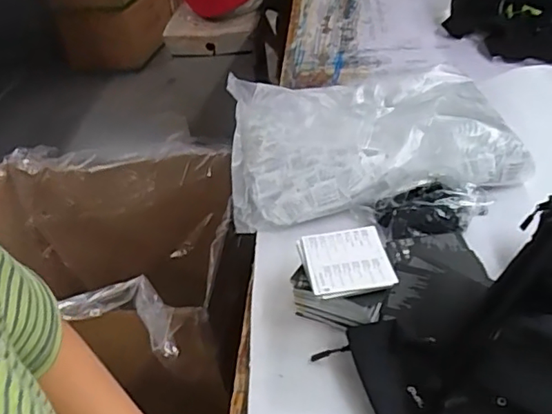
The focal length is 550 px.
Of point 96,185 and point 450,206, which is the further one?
point 96,185

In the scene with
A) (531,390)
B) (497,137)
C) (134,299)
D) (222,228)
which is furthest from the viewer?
(222,228)

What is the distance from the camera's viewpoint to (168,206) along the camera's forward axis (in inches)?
52.13

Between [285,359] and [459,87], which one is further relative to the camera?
[459,87]

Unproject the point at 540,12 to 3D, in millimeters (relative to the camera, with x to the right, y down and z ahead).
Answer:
(603, -444, 1252)

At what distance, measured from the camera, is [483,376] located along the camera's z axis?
0.503 m

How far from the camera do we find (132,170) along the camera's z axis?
1293mm

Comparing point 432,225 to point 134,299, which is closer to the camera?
point 432,225

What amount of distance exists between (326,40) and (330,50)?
108mm

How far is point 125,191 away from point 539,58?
0.984m

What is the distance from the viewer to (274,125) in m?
0.921

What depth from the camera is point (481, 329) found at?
0.556m

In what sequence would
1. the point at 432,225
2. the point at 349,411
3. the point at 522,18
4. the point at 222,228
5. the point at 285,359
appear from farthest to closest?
the point at 522,18 > the point at 222,228 > the point at 432,225 > the point at 285,359 > the point at 349,411

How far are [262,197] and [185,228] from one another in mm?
553

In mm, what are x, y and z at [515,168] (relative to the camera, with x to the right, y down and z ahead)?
(368, -59, 844)

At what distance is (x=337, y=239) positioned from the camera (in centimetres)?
68.8

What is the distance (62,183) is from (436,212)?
2.990 ft

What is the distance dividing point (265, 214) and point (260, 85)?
30.5 centimetres

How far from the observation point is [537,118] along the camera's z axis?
1130 mm

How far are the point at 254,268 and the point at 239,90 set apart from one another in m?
0.404

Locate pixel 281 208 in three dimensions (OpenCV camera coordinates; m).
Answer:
(0.009, 0.003, 0.814)

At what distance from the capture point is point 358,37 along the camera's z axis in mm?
1436

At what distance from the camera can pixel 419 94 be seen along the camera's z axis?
0.978 metres
